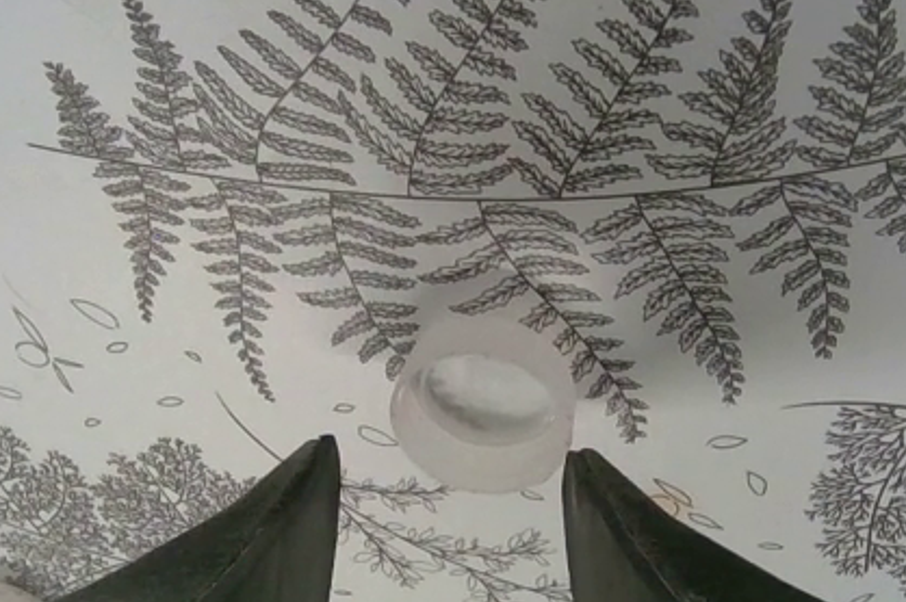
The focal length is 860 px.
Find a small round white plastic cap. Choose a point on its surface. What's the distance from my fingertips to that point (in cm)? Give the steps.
Where the fingertips would meet: pixel (449, 461), depth ≈ 14.9 cm
Small round white plastic cap: pixel (484, 403), depth ≈ 16.3 cm
Forward = object depth - fingertip depth = 16.3 - 14.9 = 1.4 cm
Right of the fingertips ≈ 0.7 cm
Down from the fingertips ≈ -0.9 cm
Straight-line distance = sqrt(forward^2 + right^2 + down^2) = sqrt(1.4^2 + 0.7^2 + (-0.9)^2) = 1.8 cm
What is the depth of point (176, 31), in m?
0.13
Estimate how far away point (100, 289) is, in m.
0.16
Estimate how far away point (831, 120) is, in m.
0.12
